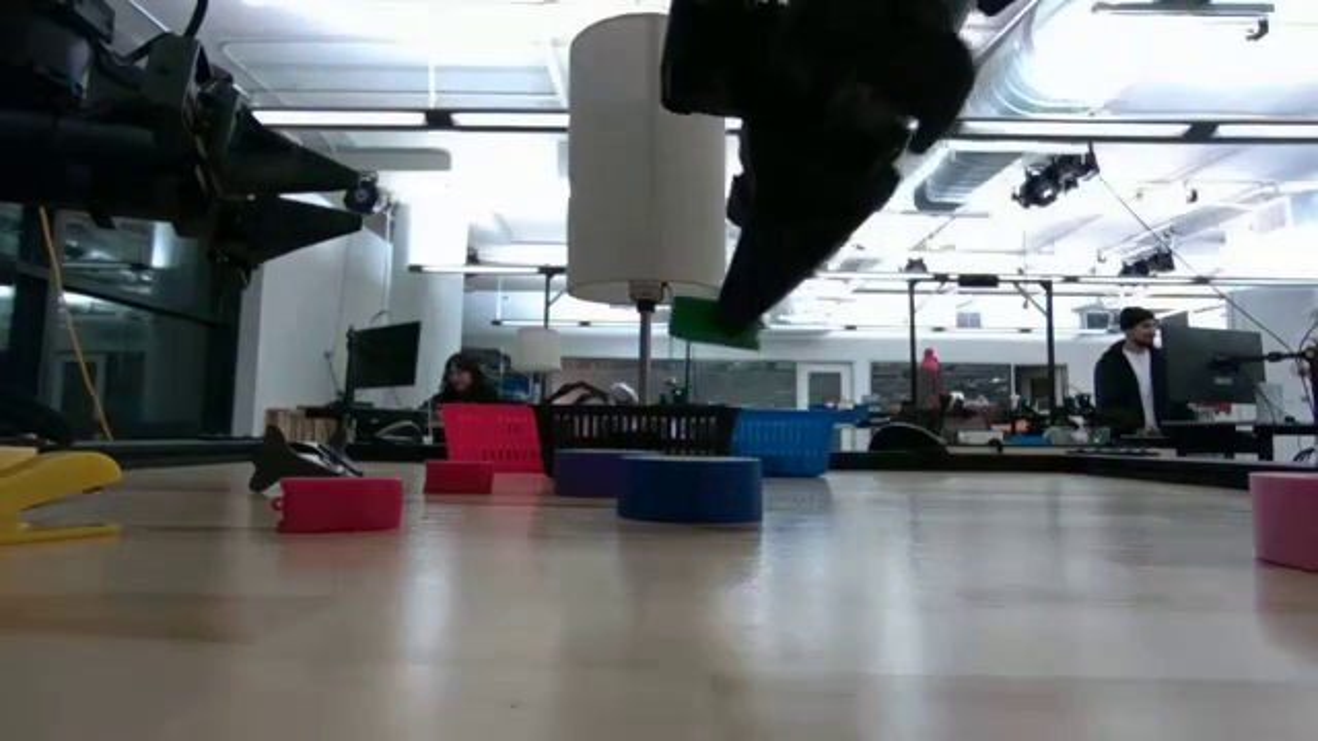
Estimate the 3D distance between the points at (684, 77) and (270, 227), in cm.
32.0
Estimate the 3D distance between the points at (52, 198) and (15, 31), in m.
0.09
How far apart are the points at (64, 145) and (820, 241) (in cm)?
41.8
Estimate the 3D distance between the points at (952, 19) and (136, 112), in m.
0.38
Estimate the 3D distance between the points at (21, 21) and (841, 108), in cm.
45.3
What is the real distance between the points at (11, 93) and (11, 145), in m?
0.05
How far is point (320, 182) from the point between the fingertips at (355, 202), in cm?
3.7
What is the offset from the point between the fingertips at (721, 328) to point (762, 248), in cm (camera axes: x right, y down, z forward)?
1.5, -3.1, -1.6
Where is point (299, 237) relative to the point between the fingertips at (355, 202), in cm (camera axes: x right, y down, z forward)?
-4.0, 2.2, 0.5
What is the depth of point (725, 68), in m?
0.28
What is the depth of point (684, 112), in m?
0.32
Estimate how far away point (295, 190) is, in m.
0.41
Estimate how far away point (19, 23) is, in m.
0.37
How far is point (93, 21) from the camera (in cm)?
41.0
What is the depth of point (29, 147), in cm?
37.0
